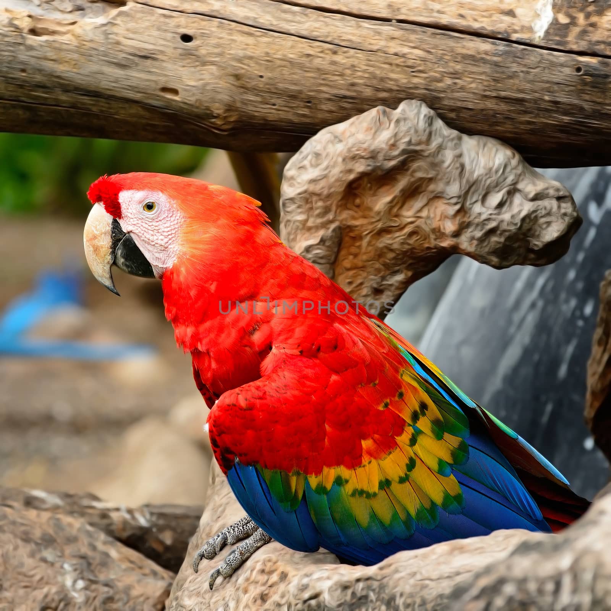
How far is the red parrot at 315,389 from where the picture was taken? Give it in centimeters. A rough figure will do. -> about 67 cm
Estimate the distance between the camera and the driftwood at 417,203. Give it in centimeters. A rough figure will do. -> about 81 cm
I want to know how far the surface at 185,129 is from the camera. Give it in centimeters. A rough figure will do. -> about 83 cm
How far off is the surface at 119,24 from whoever took this picture? Give it in centimeters. A rough figure will do. -> about 79 cm
Distance of the surface at 574,471 from the lens? Give it in centimeters. A rough figure will do. -> about 105 cm
